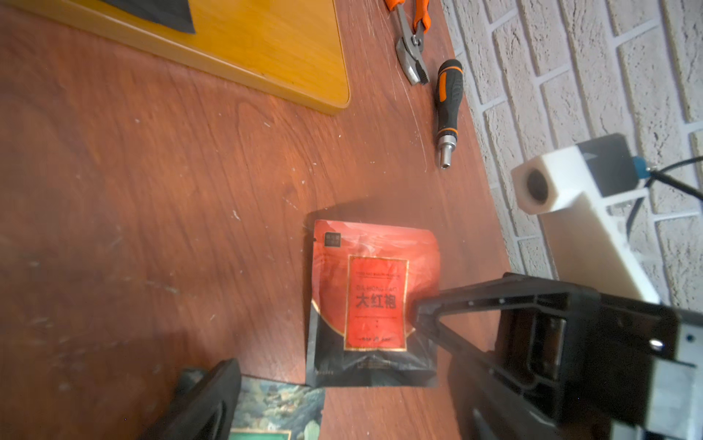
* **tool tip to the black-and-orange screwdriver handle at (450, 78) along axis:** 12.0 inches
* **the pliers in-plane end effector correction:** 3.1 inches to the right, 5.4 inches up
* **in-hand camera vertical offset from the gripper axis to the black-and-orange screwdriver handle at (450, 78):** 4.1 inches up
* **the black-and-orange screwdriver handle at (450, 78) side-to-side offset from the gripper axis:** 5.4 inches to the right
* **range to the pliers:** 11.6 inches
